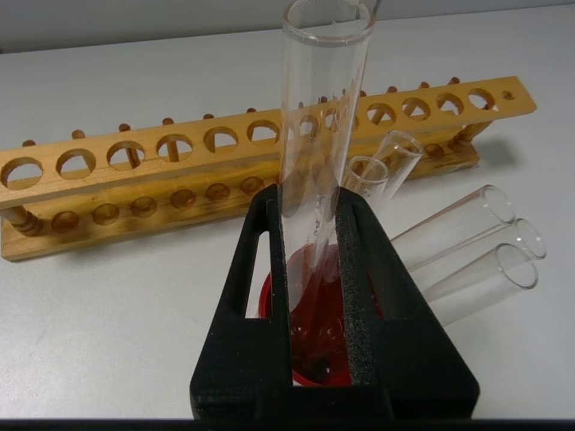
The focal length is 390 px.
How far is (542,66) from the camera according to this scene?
18.38 inches

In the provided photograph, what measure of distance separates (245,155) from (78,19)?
0.833 ft

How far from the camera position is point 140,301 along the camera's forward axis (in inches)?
11.04

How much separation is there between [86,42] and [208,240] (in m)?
0.25

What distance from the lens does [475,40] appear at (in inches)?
18.48

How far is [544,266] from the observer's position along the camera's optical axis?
345mm

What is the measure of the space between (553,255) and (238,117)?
0.30m

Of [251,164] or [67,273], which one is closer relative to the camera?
[67,273]

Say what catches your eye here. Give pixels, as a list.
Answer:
- clear tube [323,120]

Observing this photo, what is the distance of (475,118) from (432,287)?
0.560 ft

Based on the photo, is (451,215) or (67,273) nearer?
(451,215)

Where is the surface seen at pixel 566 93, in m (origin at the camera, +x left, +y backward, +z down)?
(-0.322, -0.451, -0.140)

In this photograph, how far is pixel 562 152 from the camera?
16.08 inches

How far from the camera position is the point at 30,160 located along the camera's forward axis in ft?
0.74

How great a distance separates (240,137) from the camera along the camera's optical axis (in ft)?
0.82

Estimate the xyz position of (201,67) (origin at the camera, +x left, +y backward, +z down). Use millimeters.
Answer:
(87, -388, -150)

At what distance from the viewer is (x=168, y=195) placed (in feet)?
1.00

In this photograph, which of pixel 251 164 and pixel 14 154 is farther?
pixel 251 164
